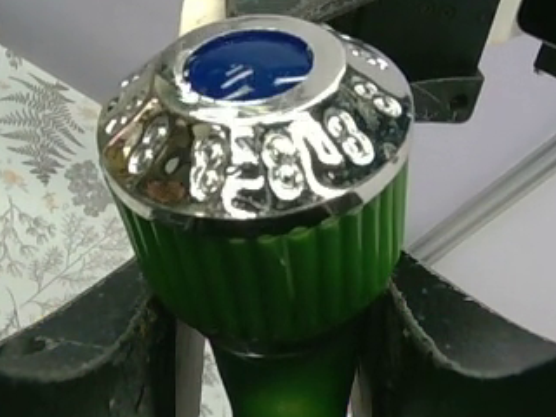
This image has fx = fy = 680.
Q: camera to point column 82, row 285 distance pls
A: 63.7 centimetres
B: 32.9 centimetres
A: A
Q: How far does point column 56, row 86 lie from the point of view of this shot?
A: 76.9 centimetres
B: 168.6 centimetres
C: 113.9 centimetres
D: 51.9 centimetres
A: A
Q: Determine whether point column 482, row 282 or point column 21, row 238 is closer to the camera.
A: point column 482, row 282
B: point column 21, row 238
A: B
Q: What's farther from the viewpoint: point column 216, row 195 or point column 530, row 153?
A: point column 530, row 153
B: point column 216, row 195
A: A
Q: Depth to point column 162, row 2, please.
A: 35.3 centimetres
B: 170.5 centimetres
C: 374.4 centimetres
D: 77.6 centimetres
A: D
Q: If you stretched a string from point column 162, row 2 straight to point column 82, row 285, how long would it be?
A: 34.3 centimetres
B: 140.4 centimetres
C: 69.4 centimetres
A: A
